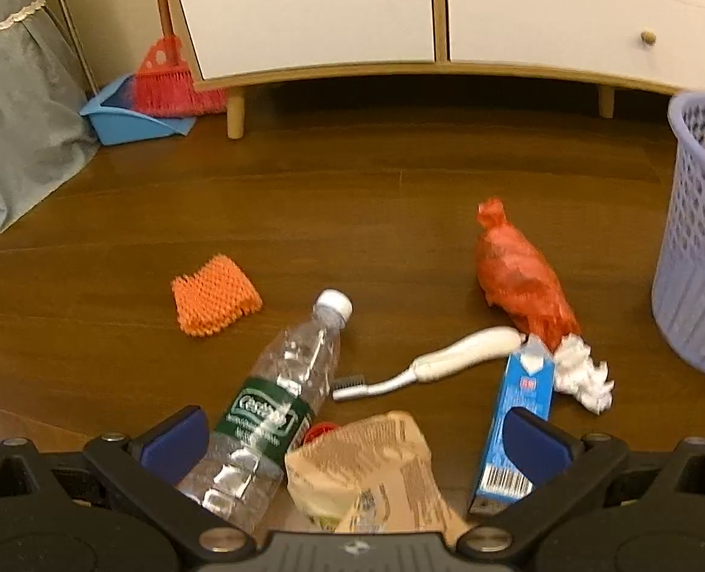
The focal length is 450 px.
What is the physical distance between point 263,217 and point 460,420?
360mm

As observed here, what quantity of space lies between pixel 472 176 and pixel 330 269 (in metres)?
0.251

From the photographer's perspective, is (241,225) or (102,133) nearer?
(241,225)

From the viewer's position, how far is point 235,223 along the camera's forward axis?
0.575 metres

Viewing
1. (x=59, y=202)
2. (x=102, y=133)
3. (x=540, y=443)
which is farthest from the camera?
(x=102, y=133)

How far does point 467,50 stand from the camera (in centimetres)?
56.7

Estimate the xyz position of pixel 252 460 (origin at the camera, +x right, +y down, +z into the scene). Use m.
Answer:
(-0.072, 0.123, 0.299)

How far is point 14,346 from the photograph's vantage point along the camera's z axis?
1.540ft

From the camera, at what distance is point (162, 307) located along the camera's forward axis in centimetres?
48.5

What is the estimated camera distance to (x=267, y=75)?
0.635m

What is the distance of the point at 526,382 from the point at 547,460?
0.235 metres

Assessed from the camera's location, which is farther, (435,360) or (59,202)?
(59,202)

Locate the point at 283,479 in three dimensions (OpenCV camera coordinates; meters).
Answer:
(-0.056, 0.157, 0.342)

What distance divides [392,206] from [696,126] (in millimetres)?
374

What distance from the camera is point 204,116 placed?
2.778 feet

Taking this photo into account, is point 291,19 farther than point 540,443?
Yes

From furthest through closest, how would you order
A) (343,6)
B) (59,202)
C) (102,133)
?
(102,133) > (59,202) > (343,6)

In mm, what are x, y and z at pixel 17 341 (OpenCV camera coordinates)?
(-444, 68, 476)

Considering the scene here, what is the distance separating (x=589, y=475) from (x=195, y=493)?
0.281 m

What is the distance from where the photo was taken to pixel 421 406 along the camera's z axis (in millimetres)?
373

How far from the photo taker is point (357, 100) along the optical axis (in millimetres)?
792

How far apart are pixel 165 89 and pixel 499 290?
78.1 centimetres

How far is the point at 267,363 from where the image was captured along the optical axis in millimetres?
345
